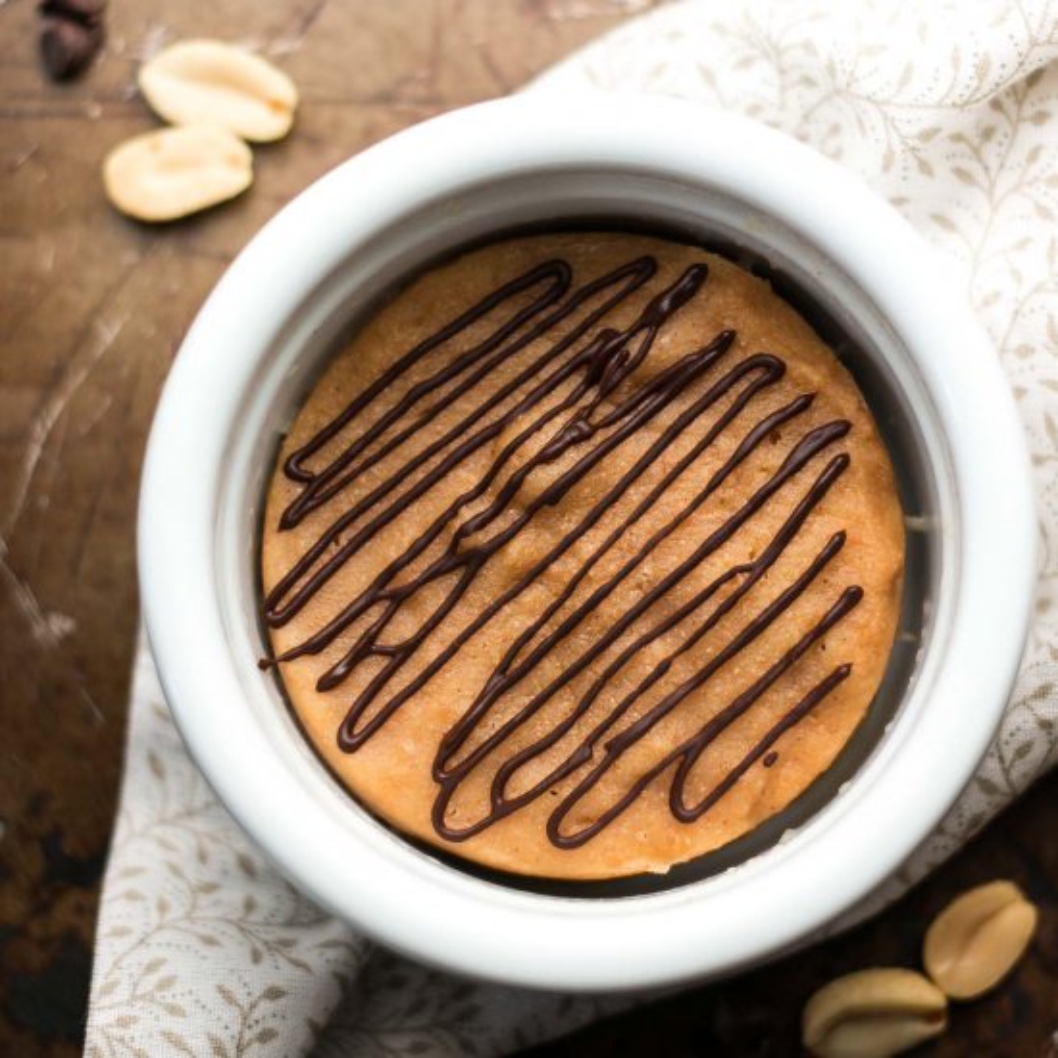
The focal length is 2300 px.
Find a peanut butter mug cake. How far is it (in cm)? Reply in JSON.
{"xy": [579, 556], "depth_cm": 23.7}
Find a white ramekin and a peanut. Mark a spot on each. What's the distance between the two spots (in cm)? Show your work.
White ramekin: pixel (478, 204), depth ≈ 23.7 cm
Peanut: pixel (220, 89), depth ≈ 28.3 cm
Offset across the image ≈ 3.9 cm
Depth offset = 28.3 − 23.7 = 4.6 cm
Total distance = √(offset across the image² + depth offset²) = √(3.9² + 4.6²) = 6.0 cm
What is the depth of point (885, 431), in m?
0.242
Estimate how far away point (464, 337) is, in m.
0.244
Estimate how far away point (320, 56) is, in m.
0.283
